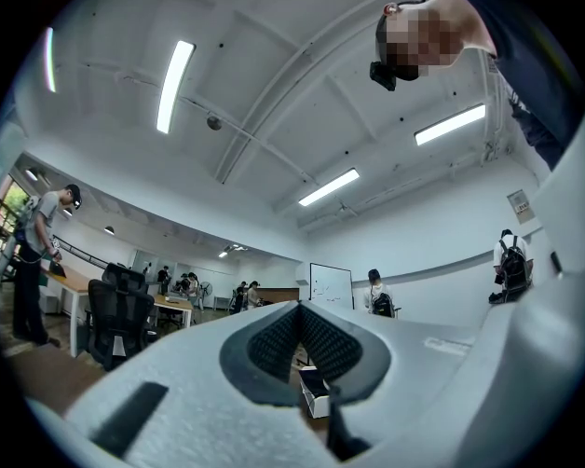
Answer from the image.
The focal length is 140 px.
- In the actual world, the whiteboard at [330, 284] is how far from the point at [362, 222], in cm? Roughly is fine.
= 165
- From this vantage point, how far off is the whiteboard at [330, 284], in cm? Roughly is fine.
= 237
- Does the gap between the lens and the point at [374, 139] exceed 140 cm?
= yes
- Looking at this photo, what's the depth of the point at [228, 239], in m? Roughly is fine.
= 2.69
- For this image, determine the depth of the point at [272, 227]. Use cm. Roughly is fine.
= 351
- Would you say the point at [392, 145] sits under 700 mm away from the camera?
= no
